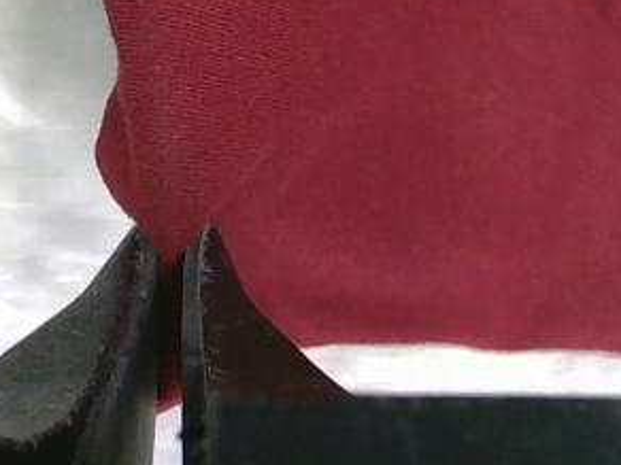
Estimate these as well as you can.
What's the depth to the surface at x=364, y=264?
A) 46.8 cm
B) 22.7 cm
B)
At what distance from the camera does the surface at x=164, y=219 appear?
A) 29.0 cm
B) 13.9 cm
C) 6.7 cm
B)
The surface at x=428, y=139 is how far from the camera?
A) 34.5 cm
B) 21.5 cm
B)
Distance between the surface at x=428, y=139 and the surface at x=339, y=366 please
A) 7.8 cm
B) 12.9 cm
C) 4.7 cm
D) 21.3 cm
A)
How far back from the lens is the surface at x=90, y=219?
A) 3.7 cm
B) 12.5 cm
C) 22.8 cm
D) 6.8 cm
C)
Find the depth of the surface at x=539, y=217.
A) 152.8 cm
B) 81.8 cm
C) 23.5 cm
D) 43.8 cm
C)
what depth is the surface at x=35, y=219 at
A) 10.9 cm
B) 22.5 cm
B)
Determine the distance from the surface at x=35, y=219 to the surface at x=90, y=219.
1.5 cm
